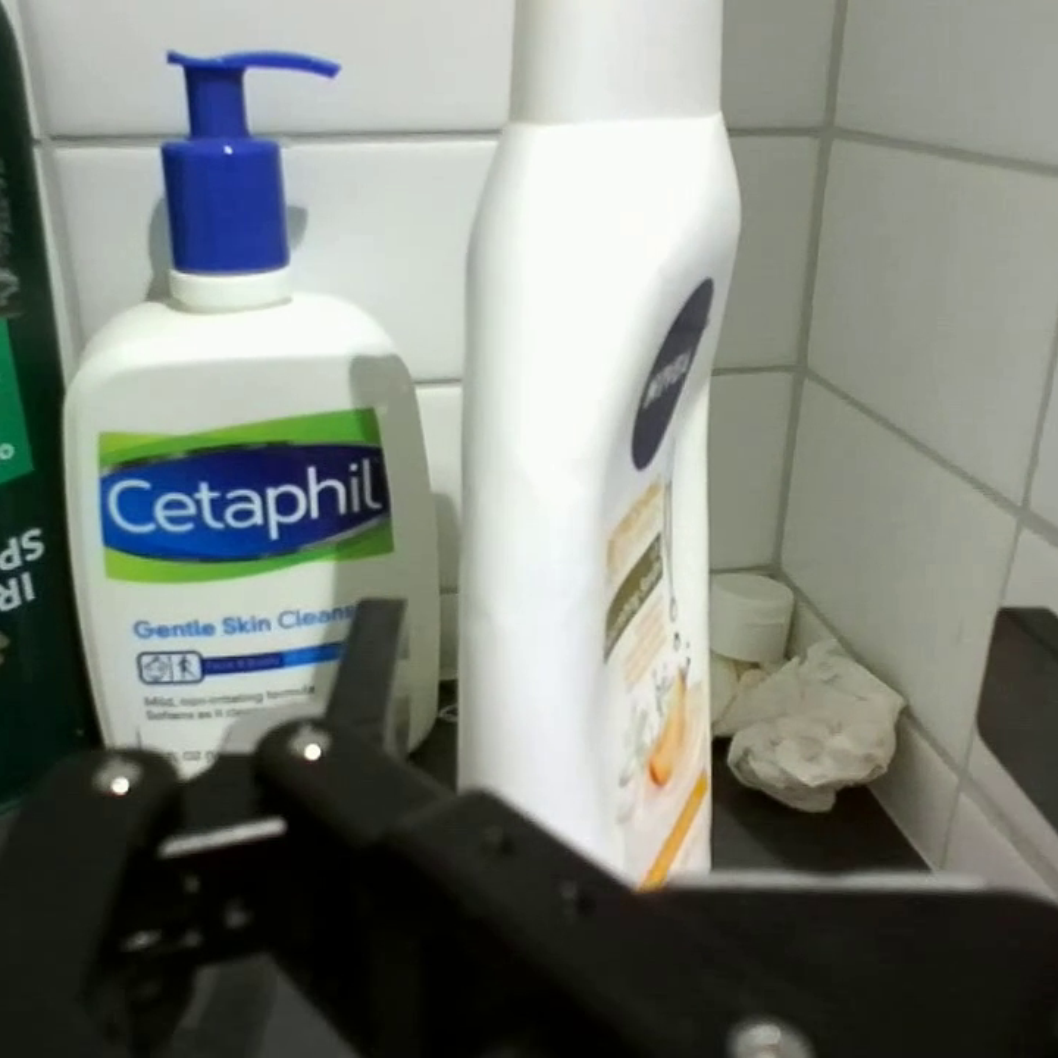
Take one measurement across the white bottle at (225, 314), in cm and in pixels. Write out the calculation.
Real size ~ 17.2 cm
Edge pixels: (194, 61), (274, 705)
Size in pixels = sqrt((274 - 194)**2 + (705 - 61)**2) = 649 px
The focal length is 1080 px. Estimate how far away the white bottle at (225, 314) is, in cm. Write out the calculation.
Depth = focal length * real size / size in pixels = 1080 * 17.2 / 649 = 28.6 cm
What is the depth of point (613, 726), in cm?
22.0
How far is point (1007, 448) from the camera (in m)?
0.253
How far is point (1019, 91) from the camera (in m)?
0.241
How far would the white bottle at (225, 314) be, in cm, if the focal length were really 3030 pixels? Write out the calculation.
Depth = focal length * real size / size in pixels = 3030 * 17.2 / 649 = 80.3 cm
